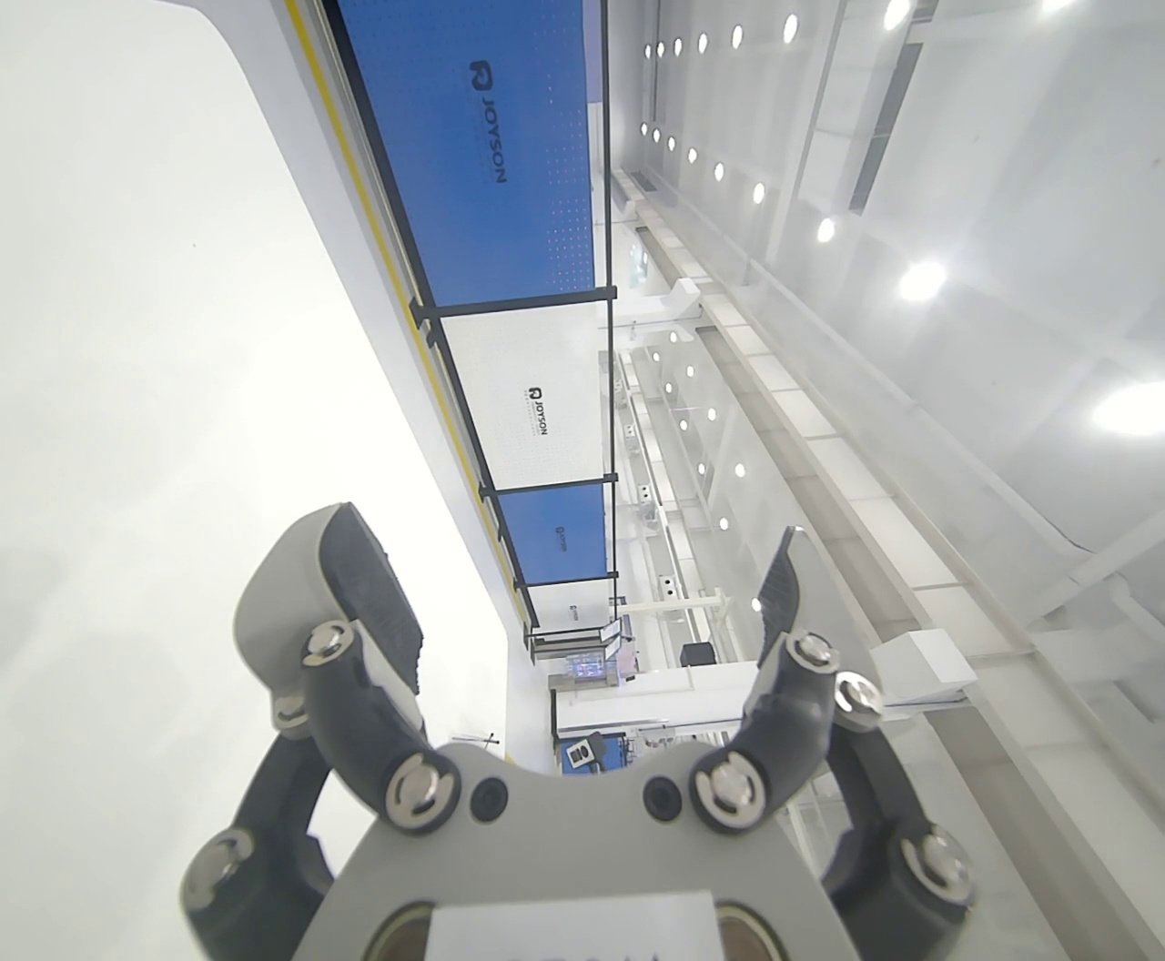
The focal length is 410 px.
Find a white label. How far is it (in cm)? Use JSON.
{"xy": [644, 925], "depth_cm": 4.5}
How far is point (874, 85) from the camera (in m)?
2.699
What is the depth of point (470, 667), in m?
0.701
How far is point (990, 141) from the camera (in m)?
2.170
